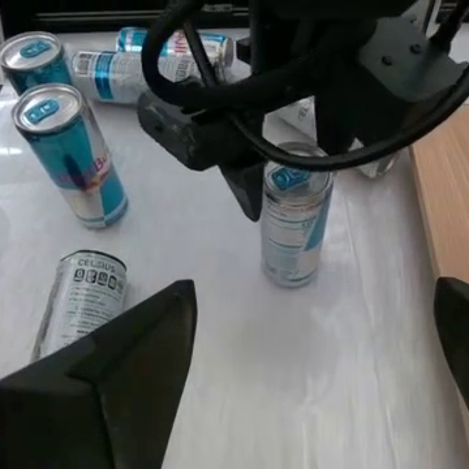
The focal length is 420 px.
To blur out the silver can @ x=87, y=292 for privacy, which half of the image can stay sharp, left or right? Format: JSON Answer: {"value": "right"}
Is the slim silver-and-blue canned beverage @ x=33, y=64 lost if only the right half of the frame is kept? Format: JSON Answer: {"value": "yes"}
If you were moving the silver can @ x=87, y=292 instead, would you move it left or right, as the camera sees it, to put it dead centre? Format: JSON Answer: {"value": "right"}
